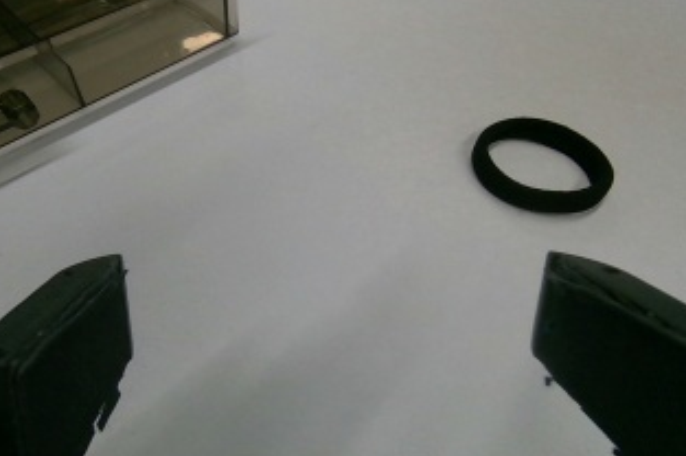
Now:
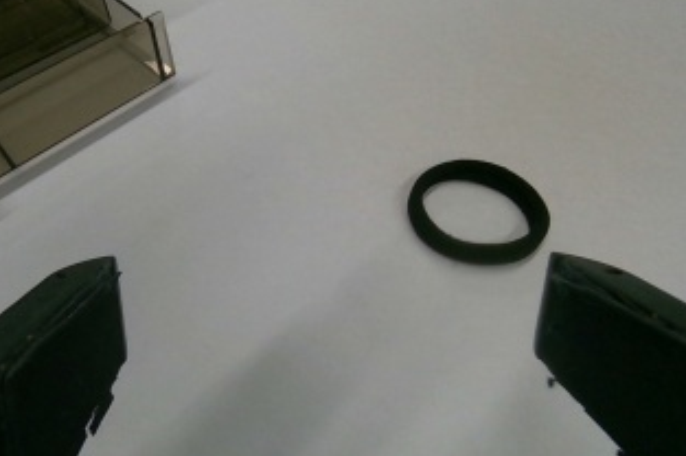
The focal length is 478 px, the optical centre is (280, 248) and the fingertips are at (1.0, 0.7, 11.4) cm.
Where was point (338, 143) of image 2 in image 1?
[399, 101]
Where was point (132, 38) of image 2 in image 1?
out of view
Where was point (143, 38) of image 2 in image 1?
out of view
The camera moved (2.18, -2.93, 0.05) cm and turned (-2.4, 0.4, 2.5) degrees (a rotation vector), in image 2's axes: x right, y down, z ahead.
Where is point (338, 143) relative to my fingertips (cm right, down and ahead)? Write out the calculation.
In image 1: (399, 101)
Lens distortion: small
Without the rotation = (399, 101) rotated by (2.4, -0.4, -2.5) degrees = (390, 74)
Parallax in y = 74 - 143 = -69 px
Pixels from centre = 74 - 248 = -174 px
Depth = (focal length * move down - pixels from centre * move ahead) / parallax = (478 * (-2.93) - (-174) * 0.05) / (-69) = (-1400.54 - (-8.7)) / (-69) = -1391.84 / (-69) = 20.2 cm
Right of the camera = (x - centre x) * depth / focal length = (338 - 280) * 20.2 / 478 = 2.5 cm
Down from the camera = (y - centre y) * depth / focal length = (143 - 248) * 20.2 / 478 = -4.4 cm
Offset = (right, down, depth) - fingertips = (2.5, -4.4, 20.2) - (1.0, 0.7, 11.4) = (1.5, -5.1, 8.8) cm
If I closed now, would that point be between the fingertips? no
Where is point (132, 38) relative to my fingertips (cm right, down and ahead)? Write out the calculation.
In image 1: out of view, so can't triangulate
Depth by eye ≈ 18.5 cm
Right of the camera = (x - centre x) * depth / focal length = (132 - 280) * 18.5 / 478 = -5.7 cm
Down from the camera = (y - centre y) * depth / focal length = (38 - 248) * 18.5 / 478 = -8.1 cm
Offset = (right, down, depth) - fingertips = (-5.7, -8.1, 18.5) - (1.0, 0.7, 11.4) = (-6.7, -8.8, 7.1) cm
If I closed now, would that point be between the fingertips? no
